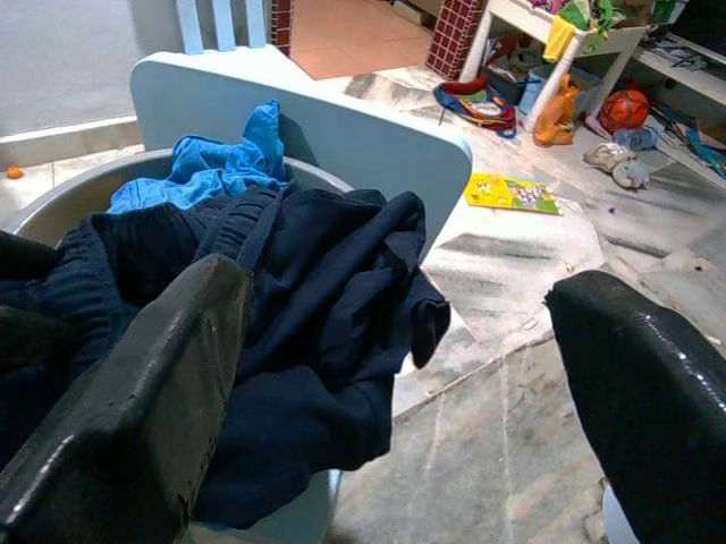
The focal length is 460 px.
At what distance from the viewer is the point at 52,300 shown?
23.0 centimetres

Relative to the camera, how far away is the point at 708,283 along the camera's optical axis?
129.1 cm

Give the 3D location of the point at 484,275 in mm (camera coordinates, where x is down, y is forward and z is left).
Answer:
(13, 1178, -313)

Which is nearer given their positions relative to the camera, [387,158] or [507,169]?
[387,158]

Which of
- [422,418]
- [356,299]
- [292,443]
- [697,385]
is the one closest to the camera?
[697,385]

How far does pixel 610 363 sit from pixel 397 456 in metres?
0.829

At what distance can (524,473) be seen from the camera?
33.87 inches

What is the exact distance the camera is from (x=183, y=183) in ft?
1.415

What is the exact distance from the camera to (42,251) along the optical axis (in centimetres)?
23.9

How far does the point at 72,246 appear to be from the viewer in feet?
0.822

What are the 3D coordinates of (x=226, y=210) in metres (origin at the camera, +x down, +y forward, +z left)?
(-0.041, 0.312, 0.094)

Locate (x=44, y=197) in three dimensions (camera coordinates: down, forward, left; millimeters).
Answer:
(-60, 371, 261)

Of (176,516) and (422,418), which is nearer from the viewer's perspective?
(176,516)

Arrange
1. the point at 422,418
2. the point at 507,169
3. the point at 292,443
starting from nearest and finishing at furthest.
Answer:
the point at 292,443
the point at 422,418
the point at 507,169

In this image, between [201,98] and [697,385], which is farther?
[201,98]

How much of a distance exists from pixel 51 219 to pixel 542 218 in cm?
128.7

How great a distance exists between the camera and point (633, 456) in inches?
2.92

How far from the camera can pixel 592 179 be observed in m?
1.556

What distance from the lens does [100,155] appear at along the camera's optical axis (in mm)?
1251

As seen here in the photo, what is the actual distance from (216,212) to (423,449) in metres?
0.697

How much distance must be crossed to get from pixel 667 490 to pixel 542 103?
5.849 feet

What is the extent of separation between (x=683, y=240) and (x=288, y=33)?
1357mm

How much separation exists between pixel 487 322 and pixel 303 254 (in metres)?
0.860
